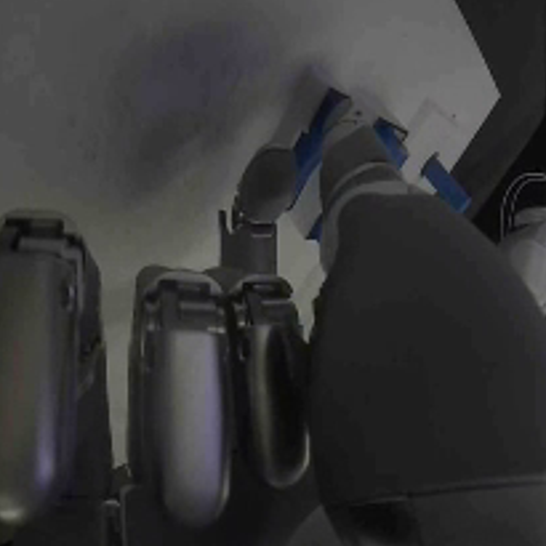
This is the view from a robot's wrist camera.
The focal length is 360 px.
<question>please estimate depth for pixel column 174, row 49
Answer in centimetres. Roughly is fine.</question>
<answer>I'd say 10 cm.</answer>
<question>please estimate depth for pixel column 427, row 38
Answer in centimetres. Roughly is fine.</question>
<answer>I'd say 17 cm.</answer>
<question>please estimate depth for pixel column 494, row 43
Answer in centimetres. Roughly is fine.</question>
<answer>I'd say 23 cm.</answer>
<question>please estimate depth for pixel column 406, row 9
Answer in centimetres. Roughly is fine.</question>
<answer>I'd say 15 cm.</answer>
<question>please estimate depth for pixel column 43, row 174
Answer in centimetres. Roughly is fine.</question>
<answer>I'd say 10 cm.</answer>
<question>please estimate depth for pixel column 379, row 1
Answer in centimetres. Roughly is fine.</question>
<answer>I'd say 14 cm.</answer>
